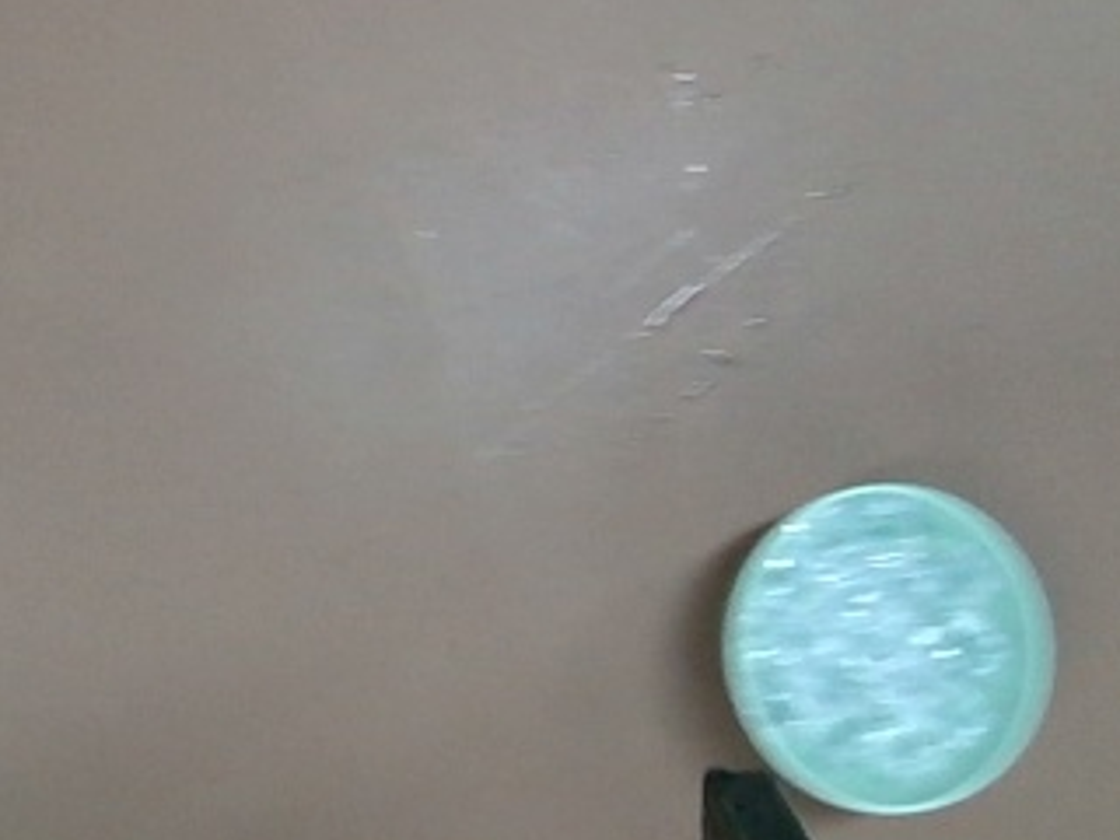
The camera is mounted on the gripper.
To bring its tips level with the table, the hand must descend 437mm.
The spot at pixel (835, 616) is 37mm above the table.
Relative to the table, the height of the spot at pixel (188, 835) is 0mm.
